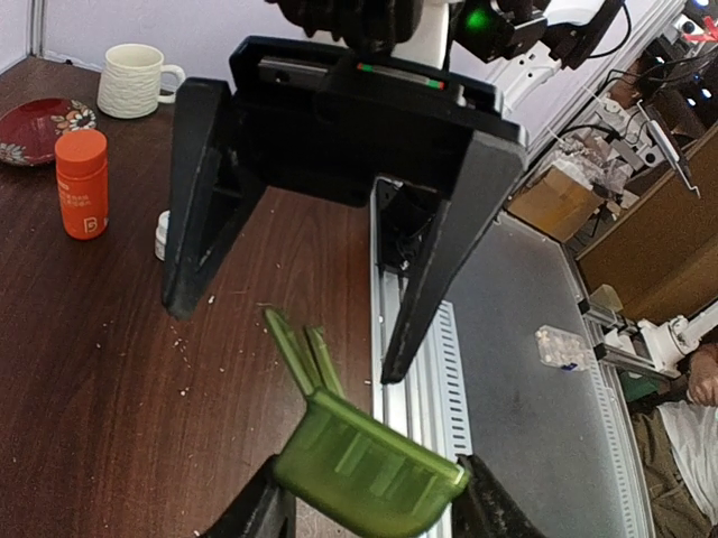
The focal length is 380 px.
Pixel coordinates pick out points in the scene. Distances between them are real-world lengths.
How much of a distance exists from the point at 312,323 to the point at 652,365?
32.45 inches

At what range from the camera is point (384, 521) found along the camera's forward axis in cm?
6.7

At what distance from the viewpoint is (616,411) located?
586 mm

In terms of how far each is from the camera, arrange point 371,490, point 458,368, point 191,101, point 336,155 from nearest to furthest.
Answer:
point 371,490, point 191,101, point 336,155, point 458,368

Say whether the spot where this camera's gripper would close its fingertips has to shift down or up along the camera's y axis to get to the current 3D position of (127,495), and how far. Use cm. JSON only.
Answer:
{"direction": "down", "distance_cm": 11.5}

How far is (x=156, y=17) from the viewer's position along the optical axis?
0.470m

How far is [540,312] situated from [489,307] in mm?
141

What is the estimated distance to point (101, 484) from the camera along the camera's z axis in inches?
8.42

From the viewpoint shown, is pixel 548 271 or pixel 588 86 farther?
pixel 548 271

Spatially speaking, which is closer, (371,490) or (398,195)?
(371,490)

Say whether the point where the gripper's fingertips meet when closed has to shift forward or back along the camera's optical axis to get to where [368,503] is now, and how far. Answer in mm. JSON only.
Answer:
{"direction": "back", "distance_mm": 25}

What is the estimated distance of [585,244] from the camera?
300.9 centimetres

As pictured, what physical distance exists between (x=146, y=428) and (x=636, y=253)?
9.895ft

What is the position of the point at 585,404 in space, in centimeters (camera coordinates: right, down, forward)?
(36.8, 21.1, 55.1)

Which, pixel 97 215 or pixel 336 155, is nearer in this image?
pixel 336 155

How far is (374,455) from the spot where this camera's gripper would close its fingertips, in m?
0.027

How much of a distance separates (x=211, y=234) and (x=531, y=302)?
2.056 feet

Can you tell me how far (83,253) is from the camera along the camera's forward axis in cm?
31.3

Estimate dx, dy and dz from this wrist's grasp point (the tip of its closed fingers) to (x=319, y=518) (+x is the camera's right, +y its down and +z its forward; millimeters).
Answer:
(-45, 154, 189)

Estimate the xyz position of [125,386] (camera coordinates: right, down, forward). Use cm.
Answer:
(-20.9, 9.1, 27.0)

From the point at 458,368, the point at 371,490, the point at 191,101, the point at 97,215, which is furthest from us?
the point at 458,368

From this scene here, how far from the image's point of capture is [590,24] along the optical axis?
29.7cm

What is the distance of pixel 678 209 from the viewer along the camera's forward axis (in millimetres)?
2052

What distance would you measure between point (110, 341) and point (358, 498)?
1.036 feet

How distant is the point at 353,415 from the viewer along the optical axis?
0.077 metres

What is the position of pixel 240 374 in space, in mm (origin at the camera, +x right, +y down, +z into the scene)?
(-120, 88, 332)

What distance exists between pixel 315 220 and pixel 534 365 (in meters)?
0.396
